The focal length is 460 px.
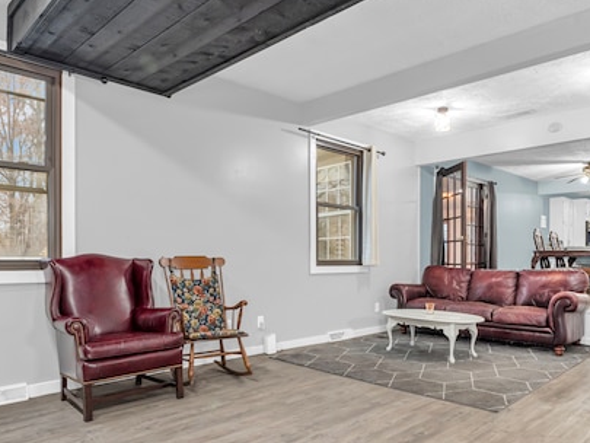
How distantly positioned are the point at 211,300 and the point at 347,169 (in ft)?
9.20

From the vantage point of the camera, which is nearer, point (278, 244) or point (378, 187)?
point (278, 244)

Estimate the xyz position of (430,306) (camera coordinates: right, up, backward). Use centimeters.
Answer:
(140, -88, -454)

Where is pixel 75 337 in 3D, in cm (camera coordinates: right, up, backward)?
(-134, -72, -285)

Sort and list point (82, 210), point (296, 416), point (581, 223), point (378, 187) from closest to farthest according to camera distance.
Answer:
point (296, 416) < point (82, 210) < point (378, 187) < point (581, 223)

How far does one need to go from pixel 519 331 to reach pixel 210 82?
156 inches

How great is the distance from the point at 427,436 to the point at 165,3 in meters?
2.79

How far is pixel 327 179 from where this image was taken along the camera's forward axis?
18.8ft

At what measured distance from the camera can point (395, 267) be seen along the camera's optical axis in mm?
6201

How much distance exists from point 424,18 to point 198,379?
3.26m

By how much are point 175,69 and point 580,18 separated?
2.87 meters

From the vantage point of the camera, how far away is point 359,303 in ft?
18.6

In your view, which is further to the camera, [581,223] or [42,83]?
[581,223]

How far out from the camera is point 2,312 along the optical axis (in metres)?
3.23

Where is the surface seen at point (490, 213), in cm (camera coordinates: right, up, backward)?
(326, 12, -745)

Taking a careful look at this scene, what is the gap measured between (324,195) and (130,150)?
96.0 inches

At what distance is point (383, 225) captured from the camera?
608cm

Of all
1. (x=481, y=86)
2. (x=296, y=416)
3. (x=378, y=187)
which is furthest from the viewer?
(x=378, y=187)

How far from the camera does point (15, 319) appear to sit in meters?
3.27

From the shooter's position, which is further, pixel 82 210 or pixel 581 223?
pixel 581 223

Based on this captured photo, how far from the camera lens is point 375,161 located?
577cm

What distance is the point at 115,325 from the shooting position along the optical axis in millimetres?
3398

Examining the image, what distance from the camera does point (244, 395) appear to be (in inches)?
127
